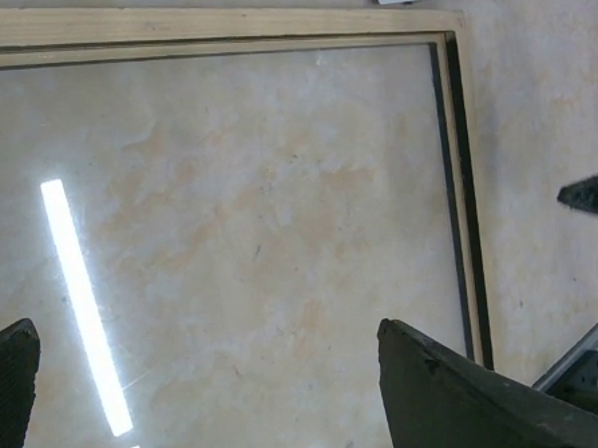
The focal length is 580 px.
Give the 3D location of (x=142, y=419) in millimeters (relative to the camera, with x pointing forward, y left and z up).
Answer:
(280, 79, -99)

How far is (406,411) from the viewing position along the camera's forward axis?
0.130 metres

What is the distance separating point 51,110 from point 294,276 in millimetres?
176

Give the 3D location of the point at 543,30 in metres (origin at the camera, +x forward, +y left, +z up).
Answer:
(0.611, -0.233, 0.186)

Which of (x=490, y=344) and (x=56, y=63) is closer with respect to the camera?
(x=56, y=63)

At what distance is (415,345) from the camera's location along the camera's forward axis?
12.7 centimetres

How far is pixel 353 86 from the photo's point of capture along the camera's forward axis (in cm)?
40.3

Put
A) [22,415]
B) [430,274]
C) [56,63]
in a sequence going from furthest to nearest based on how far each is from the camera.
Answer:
[430,274], [56,63], [22,415]

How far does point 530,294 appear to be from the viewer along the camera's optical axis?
58.7cm

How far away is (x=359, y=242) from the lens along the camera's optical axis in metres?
0.406

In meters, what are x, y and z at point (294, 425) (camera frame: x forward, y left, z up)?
(0.358, 0.003, -0.126)

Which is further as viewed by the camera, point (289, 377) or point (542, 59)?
point (542, 59)

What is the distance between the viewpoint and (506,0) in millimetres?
558

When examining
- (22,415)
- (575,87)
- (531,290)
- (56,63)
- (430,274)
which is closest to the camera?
(22,415)

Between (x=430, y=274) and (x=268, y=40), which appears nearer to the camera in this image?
(x=268, y=40)

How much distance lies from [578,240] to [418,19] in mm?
362

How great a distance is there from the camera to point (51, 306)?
24.7 cm

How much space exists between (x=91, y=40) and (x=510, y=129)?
417 mm

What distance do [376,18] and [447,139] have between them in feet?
0.431

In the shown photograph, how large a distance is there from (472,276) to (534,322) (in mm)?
131

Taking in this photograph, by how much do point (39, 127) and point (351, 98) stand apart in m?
0.218

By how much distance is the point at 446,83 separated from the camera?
479mm

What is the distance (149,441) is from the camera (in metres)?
0.282
